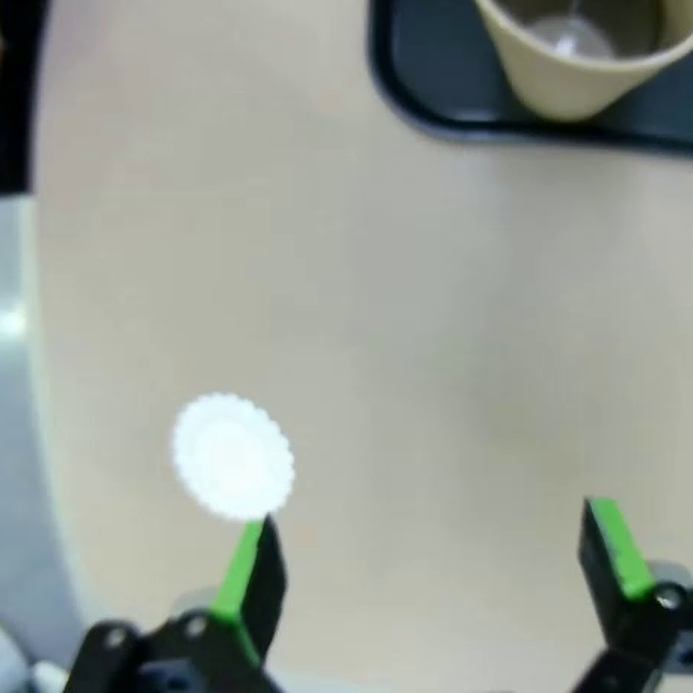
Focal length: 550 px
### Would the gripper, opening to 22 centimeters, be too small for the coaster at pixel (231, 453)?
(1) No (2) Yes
1

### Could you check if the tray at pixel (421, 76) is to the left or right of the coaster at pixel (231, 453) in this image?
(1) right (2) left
1

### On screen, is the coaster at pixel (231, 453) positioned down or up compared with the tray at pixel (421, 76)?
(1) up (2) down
2

